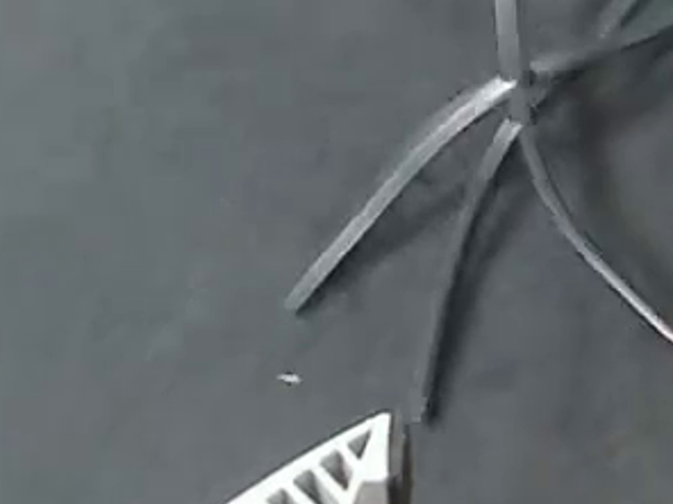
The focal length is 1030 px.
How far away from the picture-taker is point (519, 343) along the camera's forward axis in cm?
20.3

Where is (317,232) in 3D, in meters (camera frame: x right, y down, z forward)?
(-0.004, -0.004, 0.235)

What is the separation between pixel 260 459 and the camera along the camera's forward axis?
22.5 centimetres

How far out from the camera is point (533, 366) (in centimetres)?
20.1

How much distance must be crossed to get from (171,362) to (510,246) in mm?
85

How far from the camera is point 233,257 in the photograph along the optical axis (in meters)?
0.245

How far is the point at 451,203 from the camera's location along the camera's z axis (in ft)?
0.723

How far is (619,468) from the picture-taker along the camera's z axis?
0.186 metres

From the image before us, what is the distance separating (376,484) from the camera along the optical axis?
0.366ft

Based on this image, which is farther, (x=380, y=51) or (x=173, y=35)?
(x=173, y=35)

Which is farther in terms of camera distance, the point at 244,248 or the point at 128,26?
the point at 128,26

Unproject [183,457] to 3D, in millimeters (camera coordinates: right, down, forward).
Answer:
(-34, 46, 235)

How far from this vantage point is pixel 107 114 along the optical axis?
10.94 inches

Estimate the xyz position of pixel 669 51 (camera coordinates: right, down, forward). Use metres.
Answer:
(0.068, -0.041, 0.206)

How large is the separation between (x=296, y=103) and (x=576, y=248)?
0.081 meters

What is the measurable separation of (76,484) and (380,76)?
118mm

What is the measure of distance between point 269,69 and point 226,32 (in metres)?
0.019

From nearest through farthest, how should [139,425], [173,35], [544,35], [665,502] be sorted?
[665,502]
[544,35]
[139,425]
[173,35]

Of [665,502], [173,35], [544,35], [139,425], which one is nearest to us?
[665,502]

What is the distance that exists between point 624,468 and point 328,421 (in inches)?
2.53

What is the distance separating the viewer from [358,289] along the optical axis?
0.225 m

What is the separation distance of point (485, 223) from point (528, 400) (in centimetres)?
3.9
